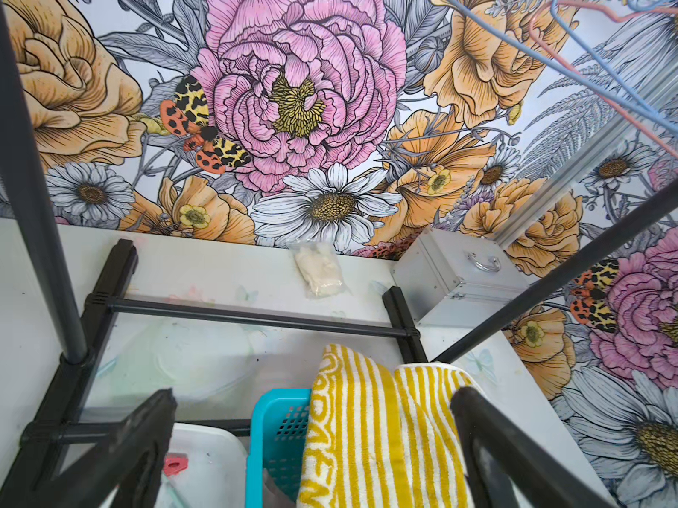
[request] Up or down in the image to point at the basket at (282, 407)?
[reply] down
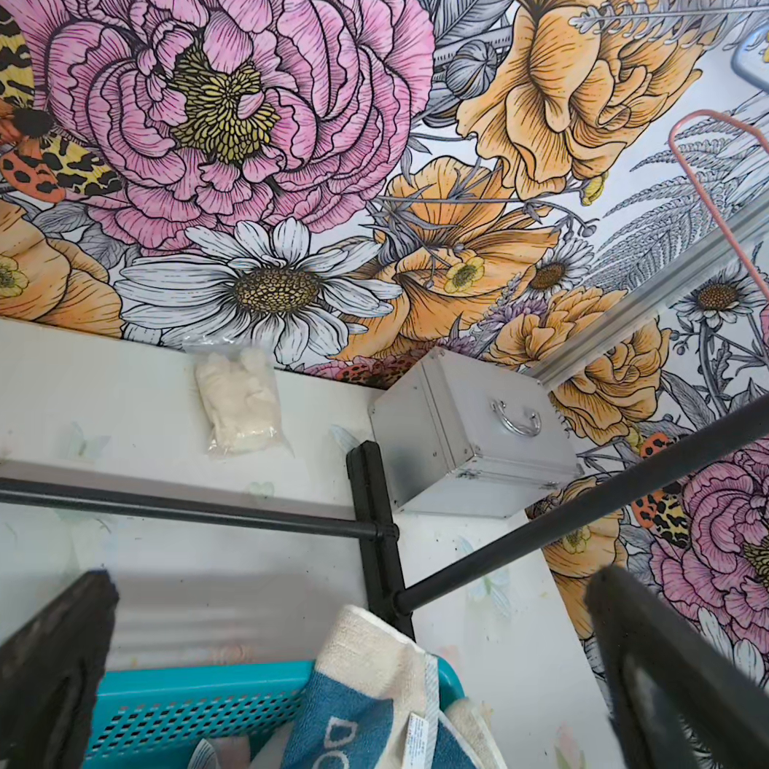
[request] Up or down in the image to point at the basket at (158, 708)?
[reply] down
